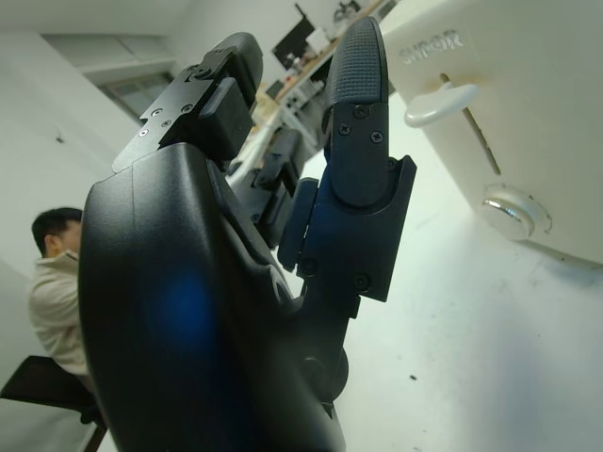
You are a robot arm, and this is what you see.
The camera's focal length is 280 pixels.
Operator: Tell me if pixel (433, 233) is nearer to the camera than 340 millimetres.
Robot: yep
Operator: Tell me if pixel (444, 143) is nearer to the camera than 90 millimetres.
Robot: nope
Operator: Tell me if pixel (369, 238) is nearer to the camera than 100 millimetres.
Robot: yep
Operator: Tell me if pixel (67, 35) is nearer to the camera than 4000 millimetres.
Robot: yep
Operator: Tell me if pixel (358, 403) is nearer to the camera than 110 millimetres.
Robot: nope
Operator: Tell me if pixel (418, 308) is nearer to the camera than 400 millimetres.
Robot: yep
